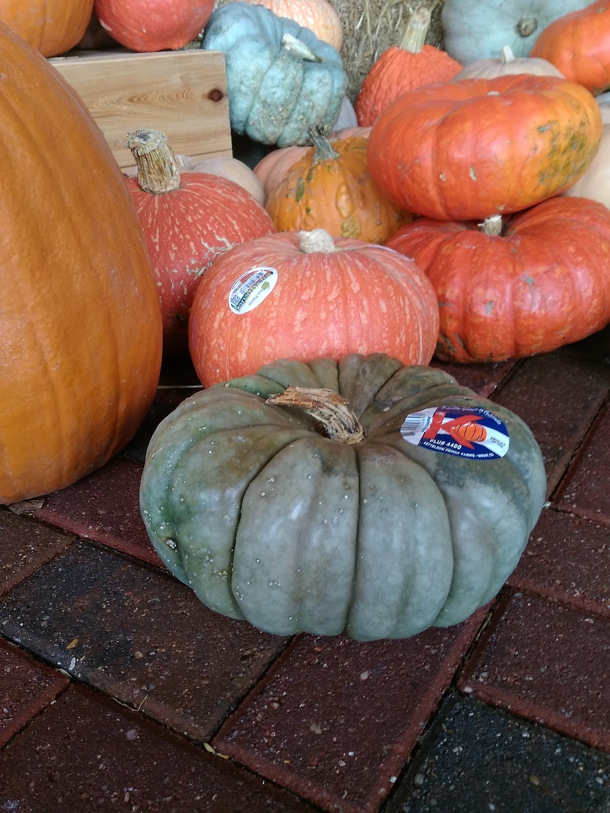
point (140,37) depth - 118.4 cm
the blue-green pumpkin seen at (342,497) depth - 65.5 cm
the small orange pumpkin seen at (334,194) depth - 110.6 cm
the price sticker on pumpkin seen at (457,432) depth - 68.7 cm
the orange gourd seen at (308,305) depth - 82.8 cm
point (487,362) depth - 102.4 cm
